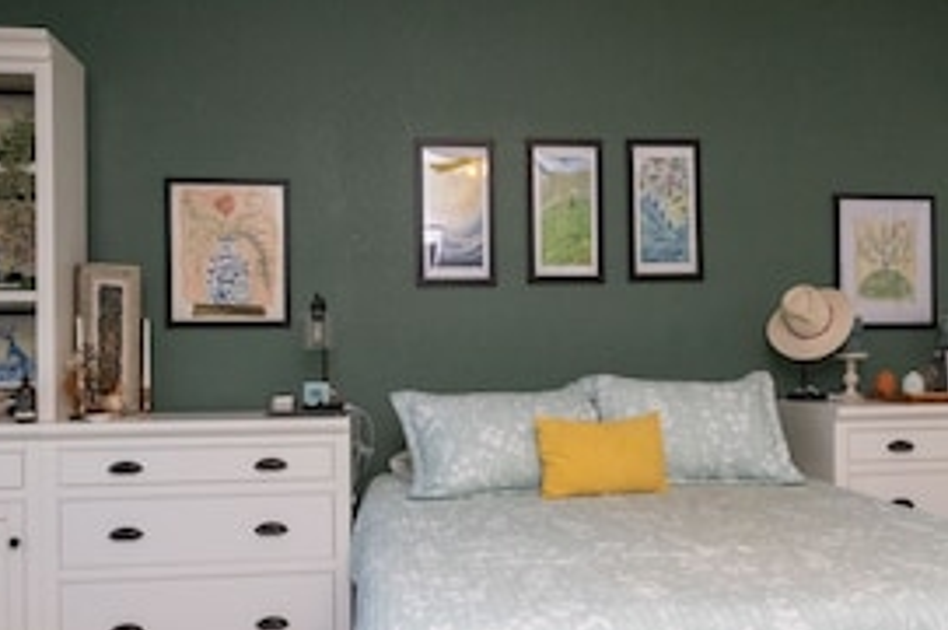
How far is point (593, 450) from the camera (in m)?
2.883
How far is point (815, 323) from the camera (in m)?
3.561
